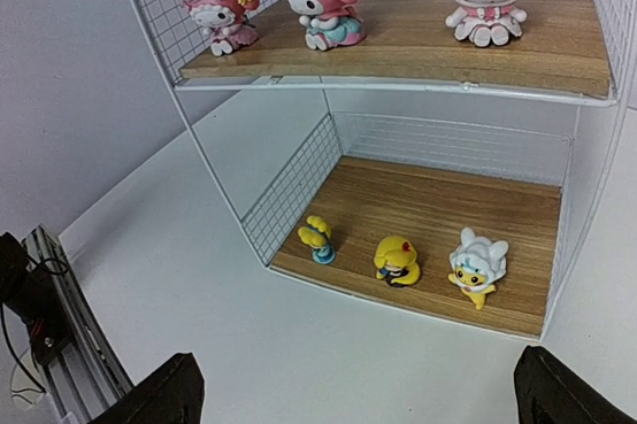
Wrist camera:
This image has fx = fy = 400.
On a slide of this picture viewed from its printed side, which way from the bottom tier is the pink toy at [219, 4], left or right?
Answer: Left.
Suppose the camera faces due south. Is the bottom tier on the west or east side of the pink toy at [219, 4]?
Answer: West.
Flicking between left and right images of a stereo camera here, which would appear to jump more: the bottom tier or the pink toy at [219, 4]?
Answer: The pink toy.
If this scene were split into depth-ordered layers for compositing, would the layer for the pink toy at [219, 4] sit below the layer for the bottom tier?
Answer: No.
